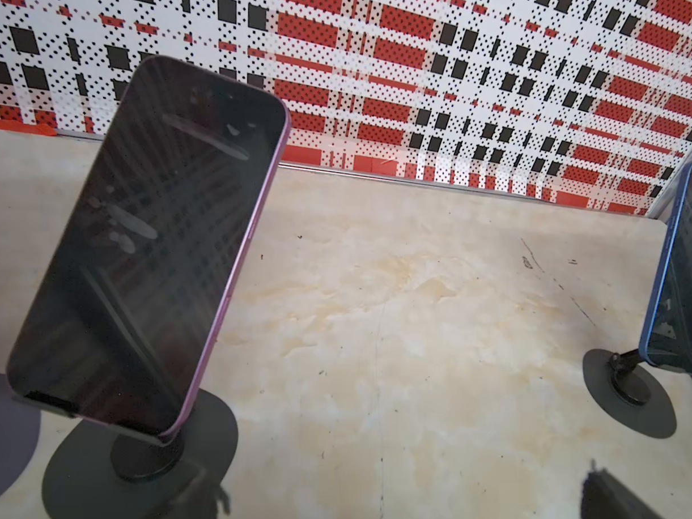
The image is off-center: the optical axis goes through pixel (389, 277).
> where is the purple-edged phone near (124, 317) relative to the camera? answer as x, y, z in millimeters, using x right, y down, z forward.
(-113, 15, 158)
